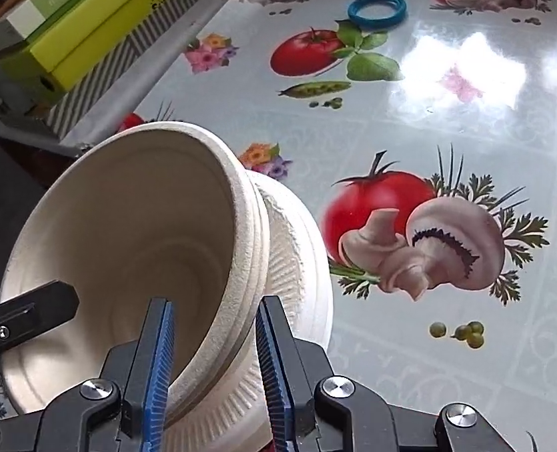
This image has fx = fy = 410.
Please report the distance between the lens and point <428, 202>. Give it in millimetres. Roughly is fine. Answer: 212
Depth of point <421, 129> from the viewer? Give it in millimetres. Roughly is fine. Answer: 241
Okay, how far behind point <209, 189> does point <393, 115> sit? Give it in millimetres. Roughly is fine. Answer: 96
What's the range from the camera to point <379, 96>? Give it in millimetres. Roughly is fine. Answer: 269
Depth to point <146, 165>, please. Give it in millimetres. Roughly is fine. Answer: 168
